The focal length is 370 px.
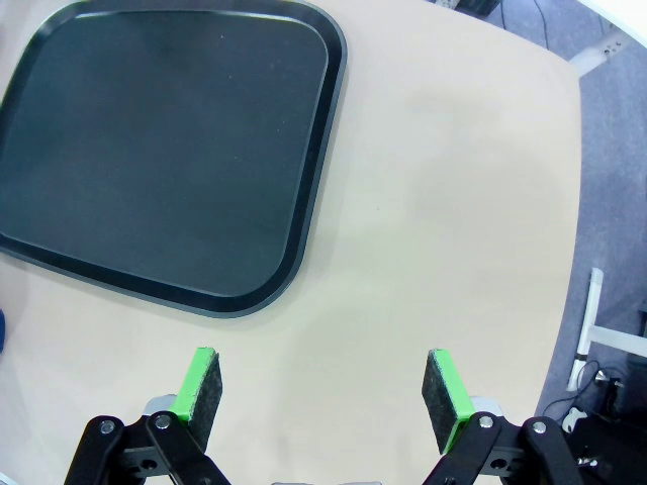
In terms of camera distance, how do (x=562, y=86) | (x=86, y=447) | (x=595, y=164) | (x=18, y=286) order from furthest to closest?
(x=595, y=164), (x=562, y=86), (x=18, y=286), (x=86, y=447)

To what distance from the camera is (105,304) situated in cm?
26.7

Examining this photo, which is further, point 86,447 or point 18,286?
point 18,286

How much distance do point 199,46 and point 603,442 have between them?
1689mm

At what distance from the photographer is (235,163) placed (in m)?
0.271

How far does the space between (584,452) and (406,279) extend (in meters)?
1.443

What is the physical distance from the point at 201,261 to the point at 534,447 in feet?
0.815

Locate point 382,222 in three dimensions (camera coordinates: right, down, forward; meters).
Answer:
(0.045, -0.021, 0.280)

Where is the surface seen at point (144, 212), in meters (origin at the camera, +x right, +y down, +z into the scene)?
(-0.144, -0.030, 0.267)

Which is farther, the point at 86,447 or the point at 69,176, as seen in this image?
the point at 69,176

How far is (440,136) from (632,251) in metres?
1.630

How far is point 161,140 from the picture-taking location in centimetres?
26.8

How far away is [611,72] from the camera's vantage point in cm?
123.7

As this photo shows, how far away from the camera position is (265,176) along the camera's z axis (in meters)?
0.272

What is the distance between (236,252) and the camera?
26.9 centimetres

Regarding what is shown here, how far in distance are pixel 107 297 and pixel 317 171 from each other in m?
0.202

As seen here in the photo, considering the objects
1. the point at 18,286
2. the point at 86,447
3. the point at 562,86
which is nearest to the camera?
the point at 86,447

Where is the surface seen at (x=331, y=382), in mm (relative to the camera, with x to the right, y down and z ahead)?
(5, 105, 277)

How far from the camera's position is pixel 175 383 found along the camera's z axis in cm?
26.9

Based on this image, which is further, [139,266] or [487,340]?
[487,340]

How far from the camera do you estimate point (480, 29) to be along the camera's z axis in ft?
0.952

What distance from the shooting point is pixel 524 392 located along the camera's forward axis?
288 mm

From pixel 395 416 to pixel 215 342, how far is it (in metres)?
0.160
